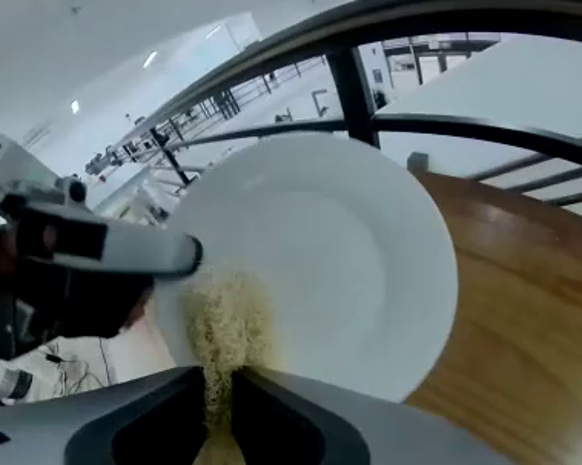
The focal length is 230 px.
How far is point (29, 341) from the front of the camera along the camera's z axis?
7.2 centimetres

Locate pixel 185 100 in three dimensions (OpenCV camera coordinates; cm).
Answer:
(-37.7, -52.6, 77.6)

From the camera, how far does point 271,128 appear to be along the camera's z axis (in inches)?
27.12

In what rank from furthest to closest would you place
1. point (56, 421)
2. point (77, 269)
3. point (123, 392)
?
point (77, 269) → point (123, 392) → point (56, 421)

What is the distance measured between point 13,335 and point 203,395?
123 mm

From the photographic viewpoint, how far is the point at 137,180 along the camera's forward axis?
1.375 meters

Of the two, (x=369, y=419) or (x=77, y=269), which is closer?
(x=369, y=419)

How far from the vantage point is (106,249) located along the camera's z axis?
87mm

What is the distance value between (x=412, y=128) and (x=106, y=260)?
20.30 inches

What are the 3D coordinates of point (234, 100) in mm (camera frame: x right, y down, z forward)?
(-1167, -3121, 4999)

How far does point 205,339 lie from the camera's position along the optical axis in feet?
0.298

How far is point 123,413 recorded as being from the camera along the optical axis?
1.77 inches

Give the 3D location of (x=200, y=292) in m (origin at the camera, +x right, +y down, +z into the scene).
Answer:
(-0.040, 0.027, 0.096)

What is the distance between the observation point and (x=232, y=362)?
92 millimetres

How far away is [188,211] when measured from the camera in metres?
0.117

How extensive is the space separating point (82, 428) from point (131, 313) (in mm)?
89

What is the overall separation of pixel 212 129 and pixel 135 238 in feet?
17.320

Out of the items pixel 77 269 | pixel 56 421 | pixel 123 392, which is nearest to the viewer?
pixel 56 421

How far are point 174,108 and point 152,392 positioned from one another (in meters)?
1.100

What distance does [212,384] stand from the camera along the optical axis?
0.088 meters

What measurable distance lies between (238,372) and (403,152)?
2.274m

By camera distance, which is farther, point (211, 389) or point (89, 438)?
point (211, 389)
